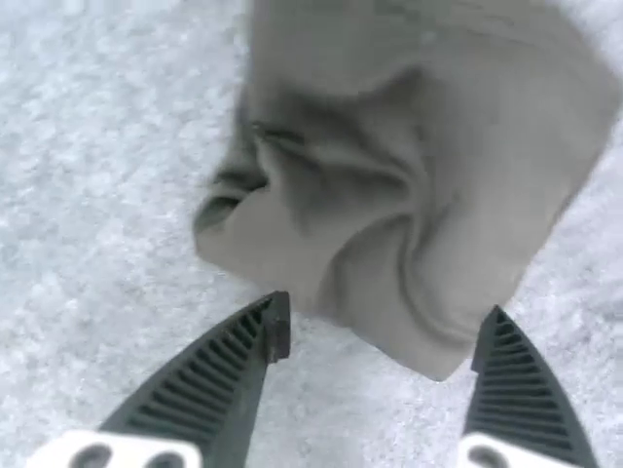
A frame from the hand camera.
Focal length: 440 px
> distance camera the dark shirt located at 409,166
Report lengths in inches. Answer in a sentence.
From where the picture was taken, the dark shirt located at 409,166 is about 7.6 in away.
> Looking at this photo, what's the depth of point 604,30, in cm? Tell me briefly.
Point 604,30 sits 19.2 cm from the camera.
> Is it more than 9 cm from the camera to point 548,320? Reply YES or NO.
YES.
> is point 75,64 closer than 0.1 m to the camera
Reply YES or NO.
NO.
